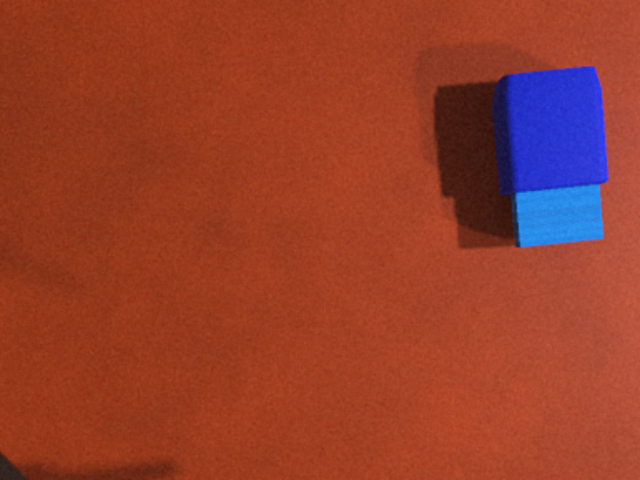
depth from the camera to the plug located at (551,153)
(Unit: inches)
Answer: 7.2 in
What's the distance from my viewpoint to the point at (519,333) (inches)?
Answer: 7.9 in
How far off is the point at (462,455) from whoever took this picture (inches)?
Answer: 8.0 in
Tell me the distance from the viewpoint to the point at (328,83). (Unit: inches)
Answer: 8.1 in
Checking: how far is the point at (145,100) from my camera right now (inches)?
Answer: 8.3 in
